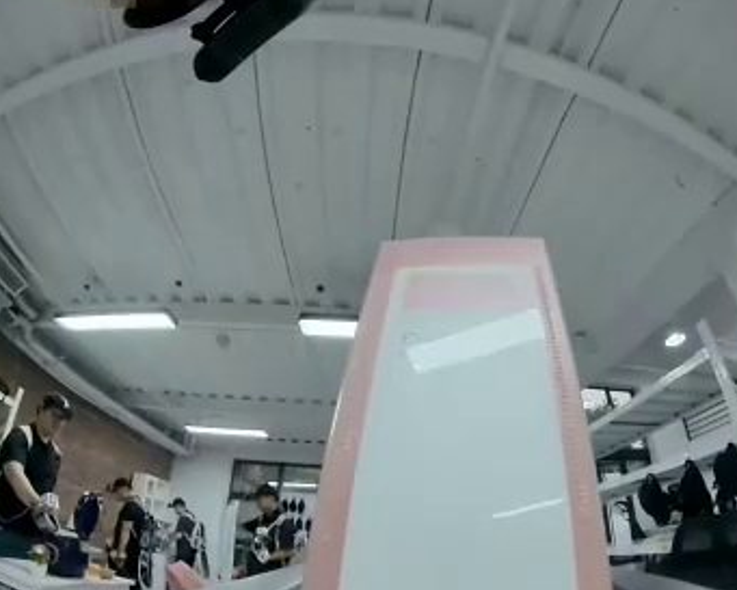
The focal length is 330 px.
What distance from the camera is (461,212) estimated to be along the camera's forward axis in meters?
1.974

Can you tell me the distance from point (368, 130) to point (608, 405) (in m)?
7.978

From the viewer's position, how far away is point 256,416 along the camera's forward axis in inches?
175.69

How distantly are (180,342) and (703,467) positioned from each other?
4355 millimetres

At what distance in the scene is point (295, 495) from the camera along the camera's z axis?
484.7 cm

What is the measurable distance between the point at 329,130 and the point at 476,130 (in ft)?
2.444

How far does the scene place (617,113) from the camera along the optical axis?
134.9 centimetres

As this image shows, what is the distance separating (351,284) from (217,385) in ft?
8.779

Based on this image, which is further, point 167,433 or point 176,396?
point 167,433

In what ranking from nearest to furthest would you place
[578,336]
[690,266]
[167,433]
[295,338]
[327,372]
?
[690,266] < [578,336] < [295,338] < [327,372] < [167,433]

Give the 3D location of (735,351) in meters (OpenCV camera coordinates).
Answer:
(1.770, 0.128, 0.984)

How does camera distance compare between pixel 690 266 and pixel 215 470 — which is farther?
pixel 215 470

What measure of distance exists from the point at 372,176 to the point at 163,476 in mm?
5769

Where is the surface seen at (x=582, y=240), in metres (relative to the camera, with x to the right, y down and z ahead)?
(1.375, -0.439, 1.943)

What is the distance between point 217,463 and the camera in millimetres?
5134

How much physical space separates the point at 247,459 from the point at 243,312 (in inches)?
145.20

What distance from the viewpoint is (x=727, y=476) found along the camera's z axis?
2.095 feet

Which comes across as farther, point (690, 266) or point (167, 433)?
point (167, 433)

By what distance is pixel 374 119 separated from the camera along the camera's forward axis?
5.505ft

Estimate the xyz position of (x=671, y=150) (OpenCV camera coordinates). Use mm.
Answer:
(1554, -947, 1367)

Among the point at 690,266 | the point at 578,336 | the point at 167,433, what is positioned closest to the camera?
the point at 690,266

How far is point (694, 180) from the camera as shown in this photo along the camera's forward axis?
1.418 m

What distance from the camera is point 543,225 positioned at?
192.9cm
